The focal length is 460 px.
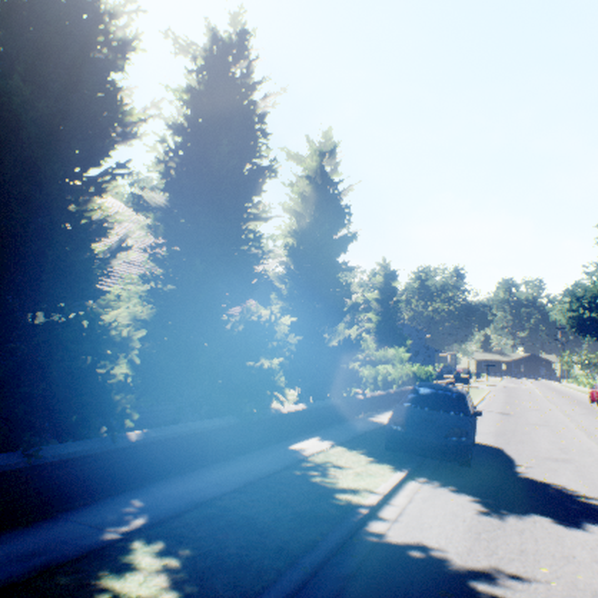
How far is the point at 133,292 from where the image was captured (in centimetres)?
1114

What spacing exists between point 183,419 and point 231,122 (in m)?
7.24

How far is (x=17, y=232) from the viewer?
6.21 metres

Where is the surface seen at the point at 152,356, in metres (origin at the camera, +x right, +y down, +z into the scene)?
(-3.52, 1.38, 11.36)

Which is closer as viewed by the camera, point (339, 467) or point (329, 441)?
point (339, 467)

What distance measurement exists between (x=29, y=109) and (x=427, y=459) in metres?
10.3

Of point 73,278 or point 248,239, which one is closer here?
point 73,278

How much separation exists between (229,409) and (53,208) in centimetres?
532

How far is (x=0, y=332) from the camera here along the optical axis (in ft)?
23.2

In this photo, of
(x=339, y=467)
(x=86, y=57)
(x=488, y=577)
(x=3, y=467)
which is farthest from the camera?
(x=339, y=467)

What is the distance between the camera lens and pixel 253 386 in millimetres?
11010

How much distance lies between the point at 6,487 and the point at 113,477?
1608 mm

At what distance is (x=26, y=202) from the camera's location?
262 inches

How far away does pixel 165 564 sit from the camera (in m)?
4.70

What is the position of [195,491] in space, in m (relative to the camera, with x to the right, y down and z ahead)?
(-1.54, 2.88, 7.10)

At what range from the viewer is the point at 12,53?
7.19m

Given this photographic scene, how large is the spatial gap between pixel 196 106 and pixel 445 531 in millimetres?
10326

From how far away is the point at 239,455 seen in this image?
31.6ft

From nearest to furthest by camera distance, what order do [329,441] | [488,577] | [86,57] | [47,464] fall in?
[488,577], [47,464], [86,57], [329,441]

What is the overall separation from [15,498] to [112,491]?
146cm

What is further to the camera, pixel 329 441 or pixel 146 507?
pixel 329 441

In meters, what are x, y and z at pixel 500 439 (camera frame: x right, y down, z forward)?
(6.37, 4.42, 14.32)

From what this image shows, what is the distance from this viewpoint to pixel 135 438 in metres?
7.28
